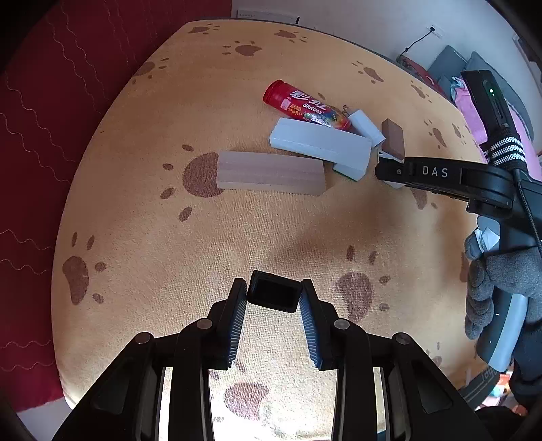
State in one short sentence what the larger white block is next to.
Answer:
The larger white block is next to the long brown block.
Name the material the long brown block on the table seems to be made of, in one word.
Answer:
Wood
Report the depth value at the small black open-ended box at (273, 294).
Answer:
roughly 115 millimetres
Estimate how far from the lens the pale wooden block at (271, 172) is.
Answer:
roughly 164 millimetres
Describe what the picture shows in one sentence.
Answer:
A black gripper holds a small black object over a tan table with brown paw prints, where several blocks and a red cylinder lie near a second robot arm.
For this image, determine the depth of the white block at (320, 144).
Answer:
roughly 165 millimetres
